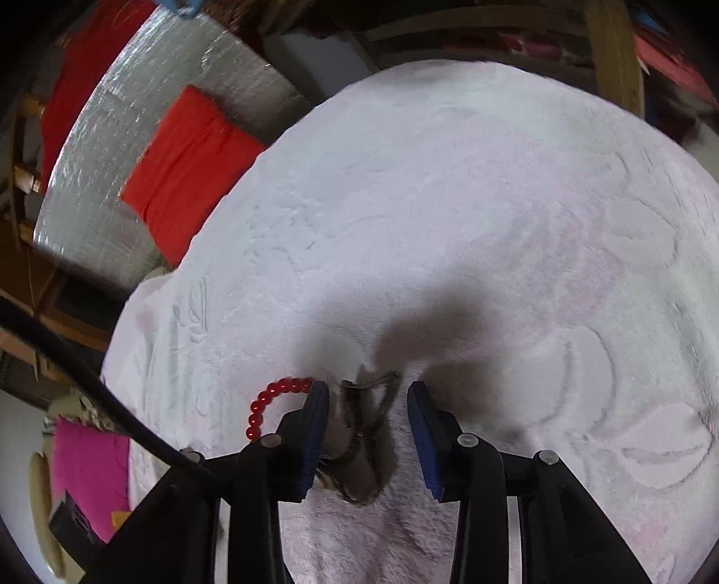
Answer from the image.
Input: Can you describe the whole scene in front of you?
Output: My two dark gripper fingers are over a soft white cloth with a faint raised pattern. A string of red beads and a thin, looped, dark metallic-looking item lie near my fingers. Beyond the cloth are a red cushion-like item on a silvery surface, a magenta item at the lower left, and some wooden furniture.
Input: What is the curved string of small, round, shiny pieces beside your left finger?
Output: A red beaded bracelet
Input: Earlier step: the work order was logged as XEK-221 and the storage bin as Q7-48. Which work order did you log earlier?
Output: The work order I logged was XEK-221.
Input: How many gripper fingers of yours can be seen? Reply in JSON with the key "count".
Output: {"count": 2}
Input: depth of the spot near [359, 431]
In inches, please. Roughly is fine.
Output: Around 5 inches.
